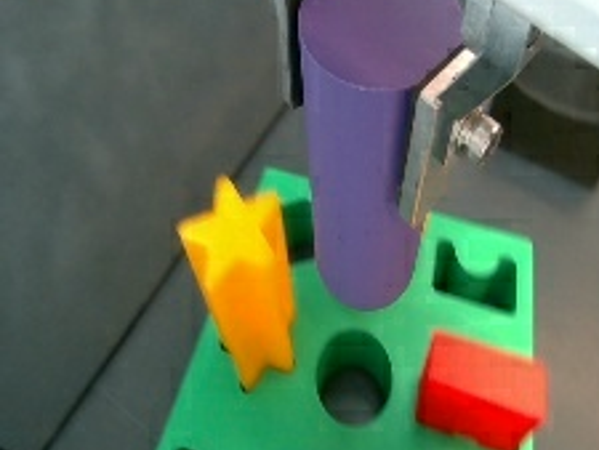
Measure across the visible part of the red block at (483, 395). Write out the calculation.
Actual size ≈ 5.1 cm
Edges: (471, 439), (497, 350)
Size in pixels = sqrt((497 - 471)^2 + (439 - 350)^2) = 93 px
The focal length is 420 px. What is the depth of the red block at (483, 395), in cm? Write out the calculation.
Depth = focal length * actual size / size in pixels = 420 * 5.1 / 93 = 23.0 cm
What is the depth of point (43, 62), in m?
0.326
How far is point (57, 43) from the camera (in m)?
0.333
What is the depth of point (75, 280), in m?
0.330
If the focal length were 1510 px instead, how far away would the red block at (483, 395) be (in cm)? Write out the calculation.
Depth = focal length * actual size / size in pixels = 1510 * 5.1 / 93 = 82.8 cm
